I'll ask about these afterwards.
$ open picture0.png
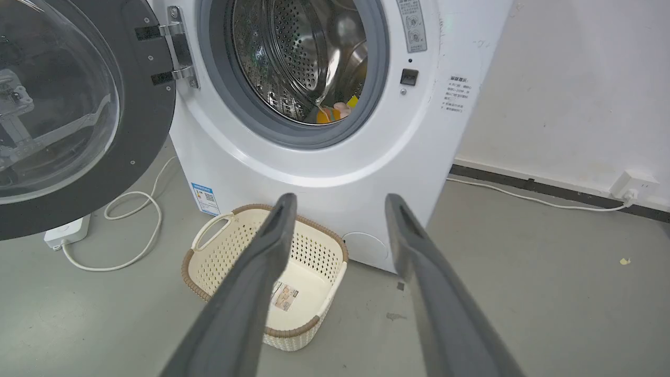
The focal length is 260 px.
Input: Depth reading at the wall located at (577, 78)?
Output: 71.9cm
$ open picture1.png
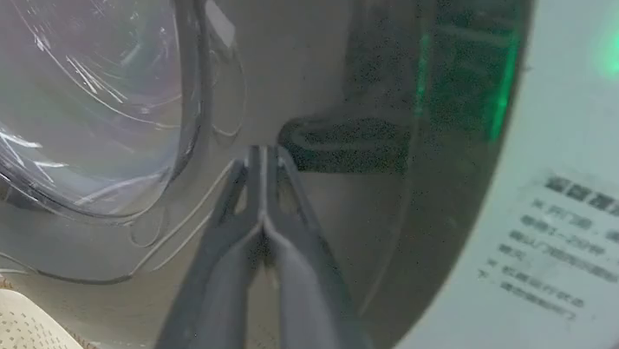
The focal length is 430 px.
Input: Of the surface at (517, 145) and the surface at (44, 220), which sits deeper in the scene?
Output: the surface at (44, 220)
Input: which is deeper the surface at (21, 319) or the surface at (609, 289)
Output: the surface at (21, 319)
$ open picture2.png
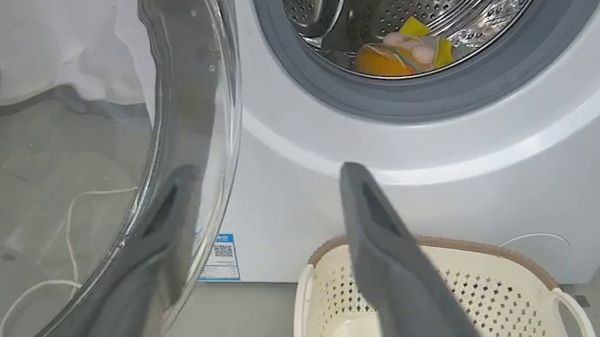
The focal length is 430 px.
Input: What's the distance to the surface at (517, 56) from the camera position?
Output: 46.8cm
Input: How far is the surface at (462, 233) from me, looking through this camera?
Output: 60.0cm
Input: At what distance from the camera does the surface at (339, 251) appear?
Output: 58.8cm
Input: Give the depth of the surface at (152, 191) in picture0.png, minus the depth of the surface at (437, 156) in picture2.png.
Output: 34.1cm
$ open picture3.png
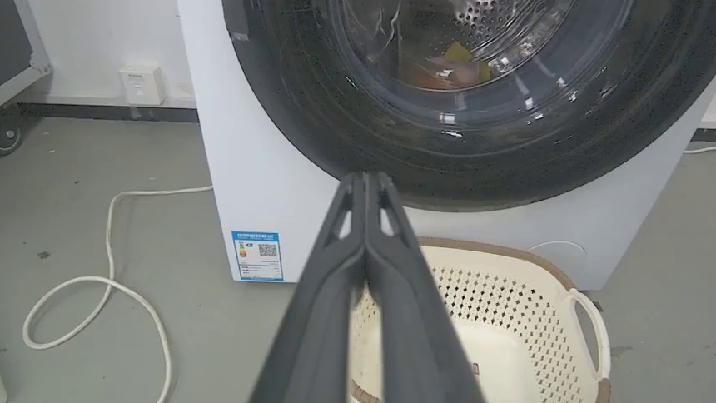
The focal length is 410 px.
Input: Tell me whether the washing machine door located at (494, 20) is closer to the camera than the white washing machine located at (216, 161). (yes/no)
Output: yes
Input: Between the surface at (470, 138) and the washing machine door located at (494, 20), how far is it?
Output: 13.8cm
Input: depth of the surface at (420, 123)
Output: 49.0cm
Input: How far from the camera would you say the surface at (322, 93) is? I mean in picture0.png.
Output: 84.8cm
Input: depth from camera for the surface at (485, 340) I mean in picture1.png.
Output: 16.5cm
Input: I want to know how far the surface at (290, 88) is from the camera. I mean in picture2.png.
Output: 48.6cm
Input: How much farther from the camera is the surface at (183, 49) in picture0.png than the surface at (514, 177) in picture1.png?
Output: 34.1cm
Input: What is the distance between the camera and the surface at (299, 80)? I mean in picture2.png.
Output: 47.9cm
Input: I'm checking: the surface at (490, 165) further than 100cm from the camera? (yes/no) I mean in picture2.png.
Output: no
